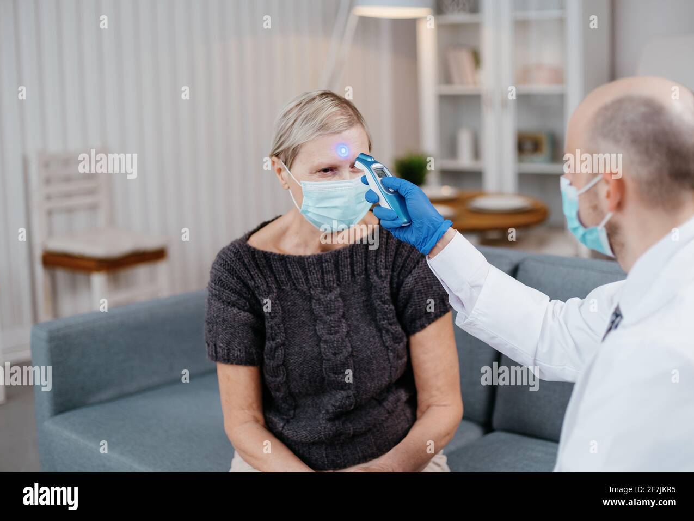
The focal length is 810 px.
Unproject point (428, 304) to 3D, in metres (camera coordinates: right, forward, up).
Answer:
(0.16, 1.59, -0.09)

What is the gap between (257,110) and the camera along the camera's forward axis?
4728 millimetres

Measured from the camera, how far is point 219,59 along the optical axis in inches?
178

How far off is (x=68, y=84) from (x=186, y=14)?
0.81 metres

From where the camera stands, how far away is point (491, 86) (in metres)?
4.63

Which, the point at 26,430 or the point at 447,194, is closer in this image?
the point at 26,430

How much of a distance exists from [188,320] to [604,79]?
9.75 feet

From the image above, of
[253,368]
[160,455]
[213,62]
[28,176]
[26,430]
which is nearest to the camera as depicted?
[253,368]

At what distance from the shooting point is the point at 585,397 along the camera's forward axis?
0.85m

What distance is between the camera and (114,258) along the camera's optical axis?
141 inches

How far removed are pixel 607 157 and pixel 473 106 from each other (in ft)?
13.2

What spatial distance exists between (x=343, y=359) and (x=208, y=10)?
335 cm

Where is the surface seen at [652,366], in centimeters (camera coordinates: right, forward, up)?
(31, 82, -11)

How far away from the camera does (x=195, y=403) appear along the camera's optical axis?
2.20 metres

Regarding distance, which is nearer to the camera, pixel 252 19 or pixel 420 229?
pixel 420 229

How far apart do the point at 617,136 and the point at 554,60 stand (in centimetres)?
371

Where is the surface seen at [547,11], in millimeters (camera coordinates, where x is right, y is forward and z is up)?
(1074, 4333, 1335)

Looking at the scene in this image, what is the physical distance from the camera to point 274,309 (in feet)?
5.13

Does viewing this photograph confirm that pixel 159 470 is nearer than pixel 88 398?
Yes

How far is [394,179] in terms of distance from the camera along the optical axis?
53.6 inches

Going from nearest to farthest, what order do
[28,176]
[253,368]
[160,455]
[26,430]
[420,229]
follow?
[420,229] < [253,368] < [160,455] < [26,430] < [28,176]

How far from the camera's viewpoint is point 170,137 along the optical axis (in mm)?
4339

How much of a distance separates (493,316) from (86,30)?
10.8 feet
